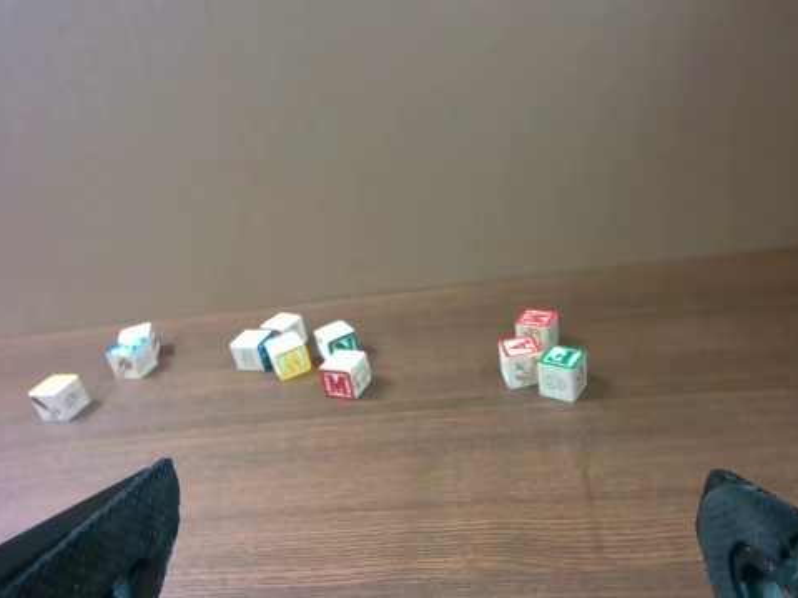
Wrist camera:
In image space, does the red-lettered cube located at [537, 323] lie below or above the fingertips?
above
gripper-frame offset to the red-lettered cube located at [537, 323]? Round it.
3 inches right, then 6 inches down, then 14 inches forward
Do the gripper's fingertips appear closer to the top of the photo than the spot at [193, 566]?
yes
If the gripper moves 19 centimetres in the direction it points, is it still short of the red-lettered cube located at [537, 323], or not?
yes
